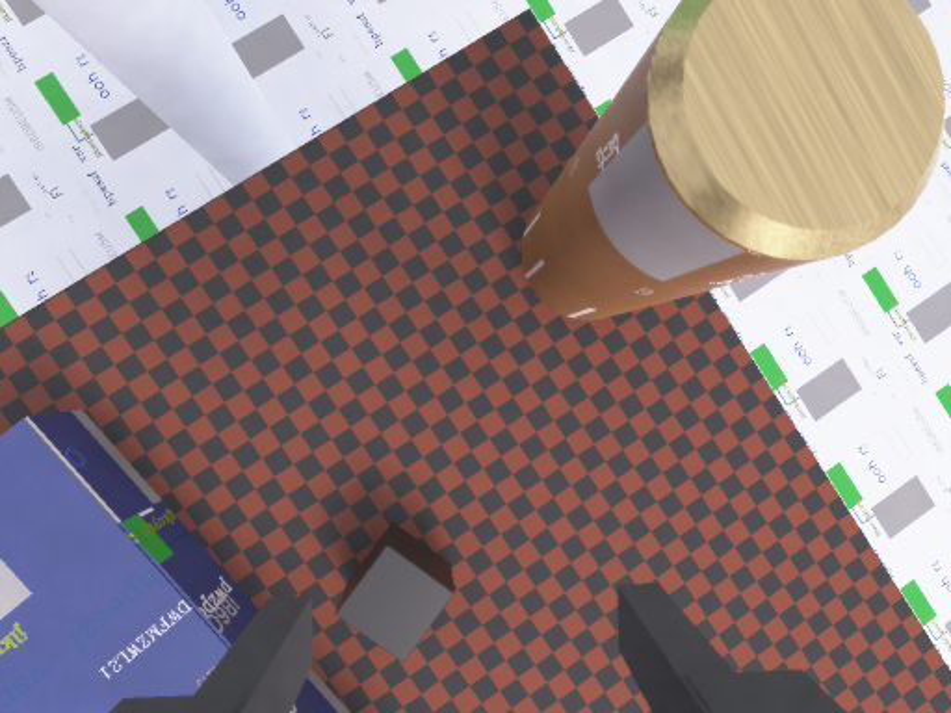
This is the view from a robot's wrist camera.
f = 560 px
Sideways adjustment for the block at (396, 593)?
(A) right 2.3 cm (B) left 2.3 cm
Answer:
B
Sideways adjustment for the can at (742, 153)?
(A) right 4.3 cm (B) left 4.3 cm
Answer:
A
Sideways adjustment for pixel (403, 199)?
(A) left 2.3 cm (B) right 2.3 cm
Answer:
A
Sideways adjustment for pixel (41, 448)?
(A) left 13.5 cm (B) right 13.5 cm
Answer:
A
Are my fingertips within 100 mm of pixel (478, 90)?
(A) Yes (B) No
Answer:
B
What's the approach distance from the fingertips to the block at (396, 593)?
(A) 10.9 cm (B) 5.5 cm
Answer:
B
